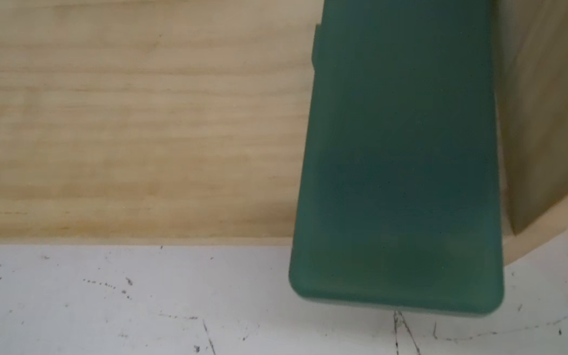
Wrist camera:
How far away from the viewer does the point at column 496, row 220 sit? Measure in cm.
10.9

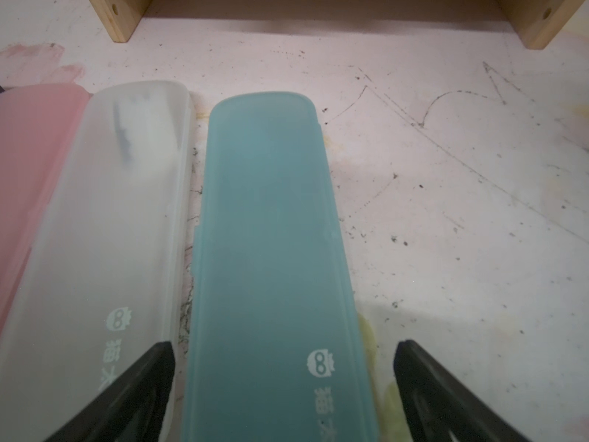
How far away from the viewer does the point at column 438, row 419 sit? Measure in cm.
8.0

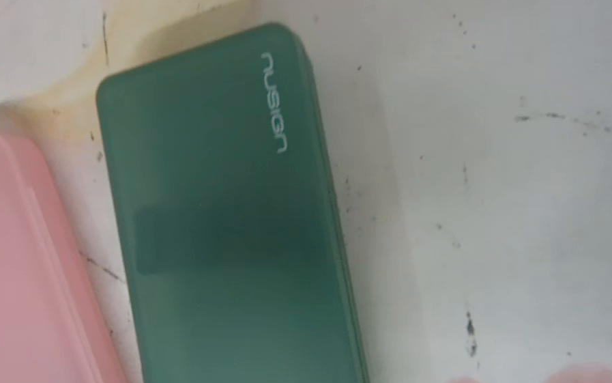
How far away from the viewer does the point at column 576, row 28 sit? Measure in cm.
14.4

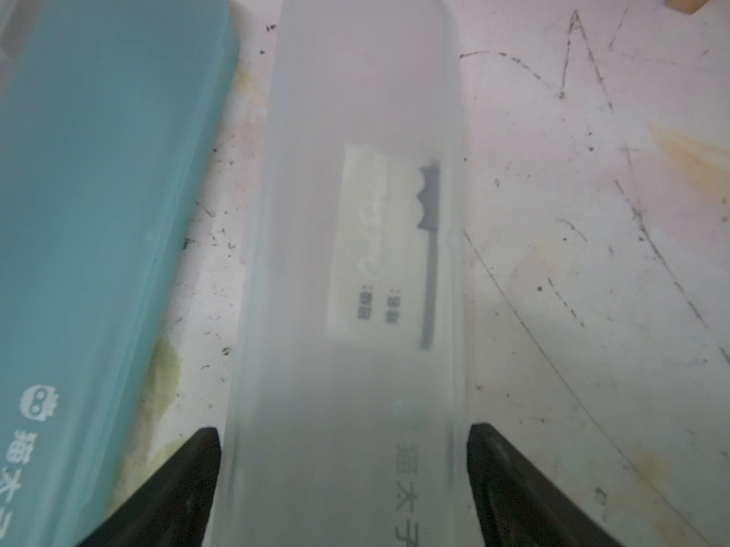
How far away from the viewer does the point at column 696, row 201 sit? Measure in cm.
14.6

